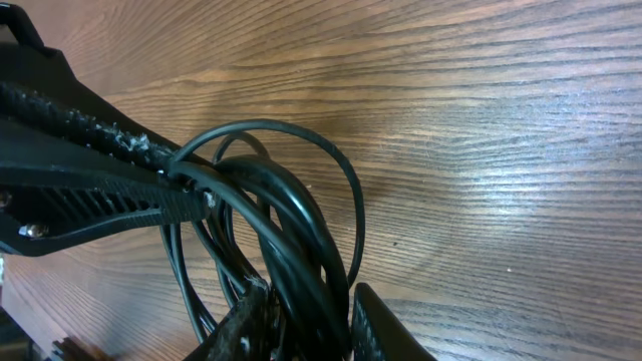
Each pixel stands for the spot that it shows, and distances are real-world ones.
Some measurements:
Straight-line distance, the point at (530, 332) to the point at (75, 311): 58.8cm.
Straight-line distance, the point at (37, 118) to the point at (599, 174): 22.4cm.
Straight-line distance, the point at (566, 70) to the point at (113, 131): 19.7cm.
